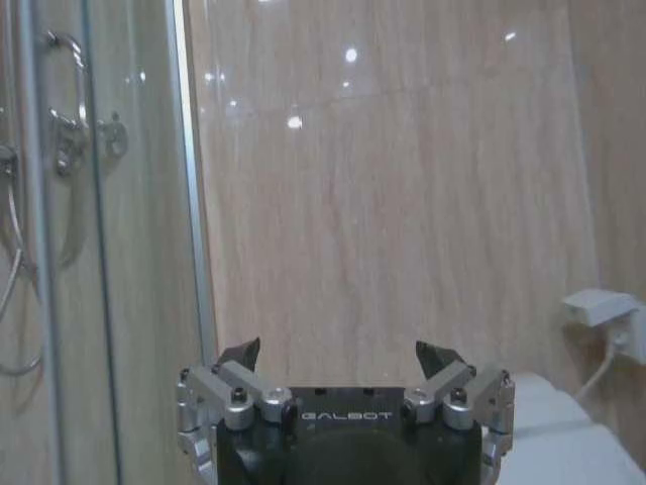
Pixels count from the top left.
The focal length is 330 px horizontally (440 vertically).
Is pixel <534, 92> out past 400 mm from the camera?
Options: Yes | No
Yes
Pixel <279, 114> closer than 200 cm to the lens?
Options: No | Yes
Yes
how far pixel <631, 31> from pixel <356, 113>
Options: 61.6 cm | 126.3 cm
61.6 cm
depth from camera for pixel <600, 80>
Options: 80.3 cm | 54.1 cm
80.3 cm
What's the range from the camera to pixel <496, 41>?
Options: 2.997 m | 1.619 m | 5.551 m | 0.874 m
0.874 m
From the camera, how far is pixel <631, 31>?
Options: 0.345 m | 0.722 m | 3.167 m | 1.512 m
0.722 m
